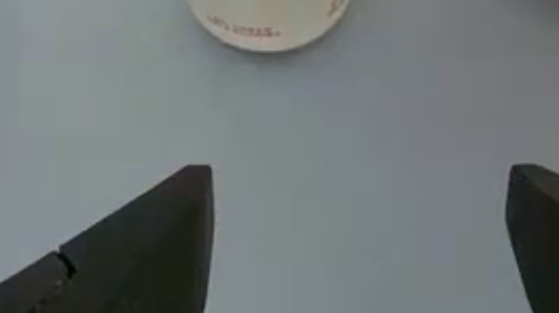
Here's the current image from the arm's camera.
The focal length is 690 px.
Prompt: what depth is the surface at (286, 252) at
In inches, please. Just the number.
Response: 9.1

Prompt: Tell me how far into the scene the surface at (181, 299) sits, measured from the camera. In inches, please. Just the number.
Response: 3.5

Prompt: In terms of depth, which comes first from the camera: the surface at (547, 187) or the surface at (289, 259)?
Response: surface at (547, 187)

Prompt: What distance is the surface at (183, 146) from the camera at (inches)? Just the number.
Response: 9.7

